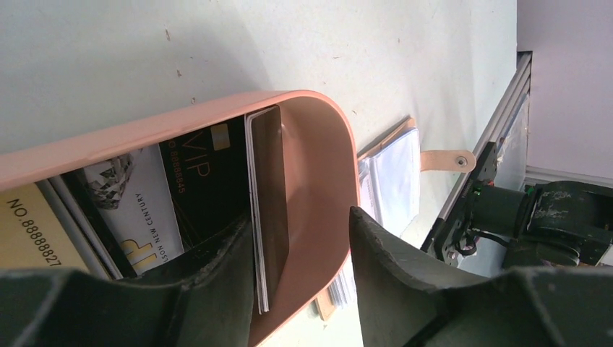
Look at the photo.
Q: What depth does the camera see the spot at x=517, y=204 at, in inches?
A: 15.1 in
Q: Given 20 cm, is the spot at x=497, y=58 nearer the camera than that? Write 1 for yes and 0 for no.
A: 0
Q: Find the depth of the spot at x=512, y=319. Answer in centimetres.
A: 3.4 cm
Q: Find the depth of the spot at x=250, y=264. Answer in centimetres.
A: 10.9 cm
